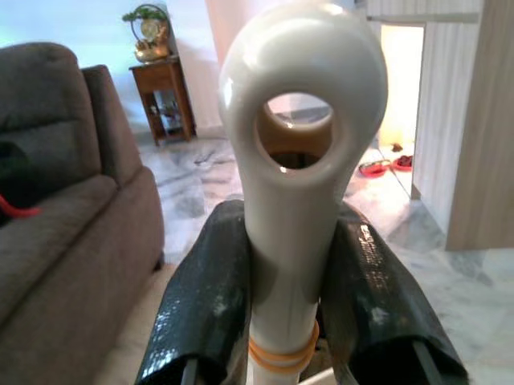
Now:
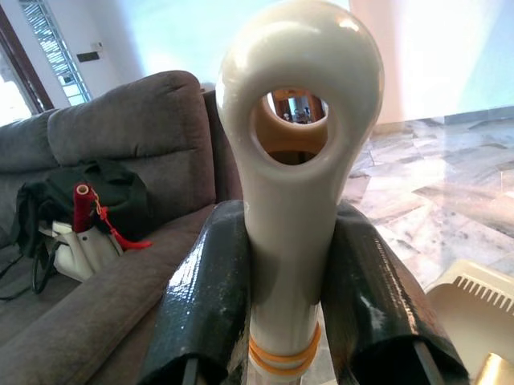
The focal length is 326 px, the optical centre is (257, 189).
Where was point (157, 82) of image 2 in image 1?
[30, 51]
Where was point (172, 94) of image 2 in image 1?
[50, 65]
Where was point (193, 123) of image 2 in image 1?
[75, 95]
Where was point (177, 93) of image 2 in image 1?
[55, 64]
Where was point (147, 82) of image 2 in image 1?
[18, 51]
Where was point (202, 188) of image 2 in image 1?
[89, 157]
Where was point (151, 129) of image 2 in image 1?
[27, 99]
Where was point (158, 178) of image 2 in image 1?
[39, 148]
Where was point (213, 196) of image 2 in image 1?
[98, 166]
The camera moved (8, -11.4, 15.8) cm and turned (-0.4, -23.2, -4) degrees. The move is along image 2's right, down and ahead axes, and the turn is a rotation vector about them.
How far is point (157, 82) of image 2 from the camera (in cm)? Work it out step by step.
Same point in image 1: (30, 51)
Lens distortion: small
With the camera's turn undone = (30, 51) rotated by (0.4, 23.2, 4) degrees = (197, 61)
Shift in x = 197 − 157 = 40 px
Pixels from centre = 197 − 257 = -60 px
Depth = (focal length × move right − pixels from centre × move ahead) / shift = (326 × 8 − (-60) × 15.8) / 40 = (2608 − (-948)) / 40 = 3556 / 40 = 88.9 cm
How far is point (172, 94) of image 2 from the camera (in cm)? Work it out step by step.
Same point in image 1: (50, 65)
Lens distortion: small
With the camera's turn undone = (50, 65) rotated by (0.4, 23.2, 4) degrees = (211, 72)
Shift in x = 211 − 172 = 39 px
Pixels from centre = 211 − 257 = -46 px
Depth = (focal length × move right − pixels from centre × move ahead) / shift = (326 × 8 − (-46) × 15.8) / 39 = (2608 − (-726.8)) / 39 = 3334.8 / 39 = 85.5 cm
